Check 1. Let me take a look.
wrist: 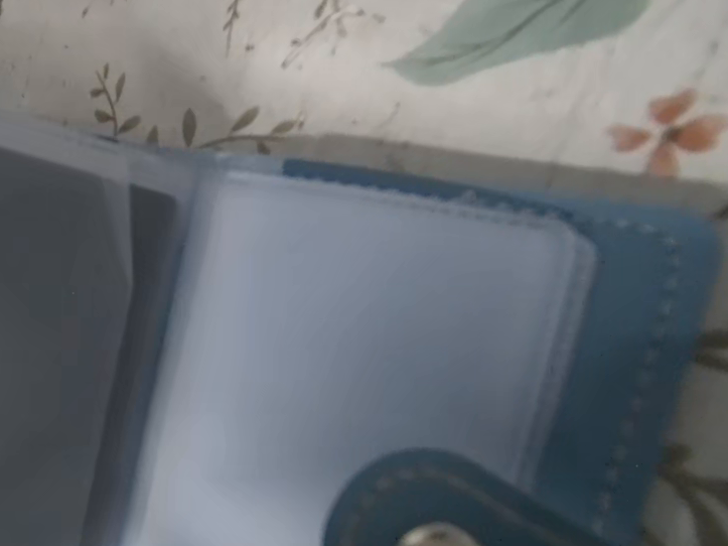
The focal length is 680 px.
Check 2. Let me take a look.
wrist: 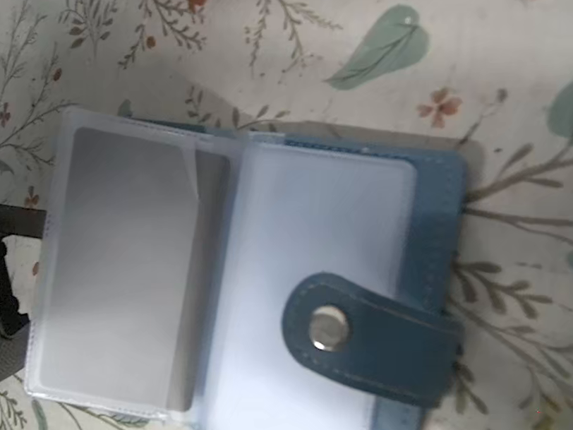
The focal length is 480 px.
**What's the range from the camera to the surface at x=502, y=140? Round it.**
13cm

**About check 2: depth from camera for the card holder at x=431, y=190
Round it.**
13cm

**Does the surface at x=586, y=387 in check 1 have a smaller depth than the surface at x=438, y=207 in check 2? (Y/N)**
Y

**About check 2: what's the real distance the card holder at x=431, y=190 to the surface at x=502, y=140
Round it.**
2cm

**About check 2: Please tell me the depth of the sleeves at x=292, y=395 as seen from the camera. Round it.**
14cm

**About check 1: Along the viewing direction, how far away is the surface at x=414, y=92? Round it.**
12cm

